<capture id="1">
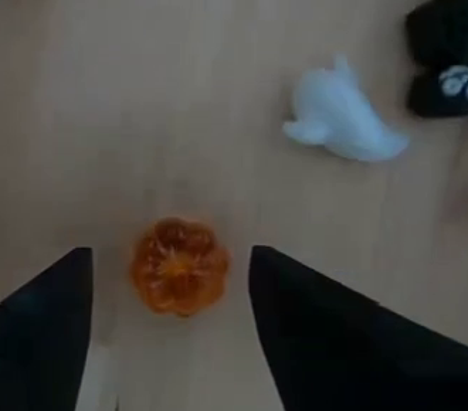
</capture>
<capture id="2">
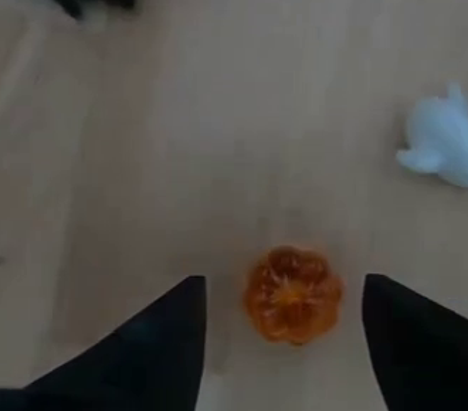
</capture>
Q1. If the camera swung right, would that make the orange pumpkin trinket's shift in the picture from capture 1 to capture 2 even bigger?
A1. No.

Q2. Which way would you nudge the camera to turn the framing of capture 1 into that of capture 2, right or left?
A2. Left.

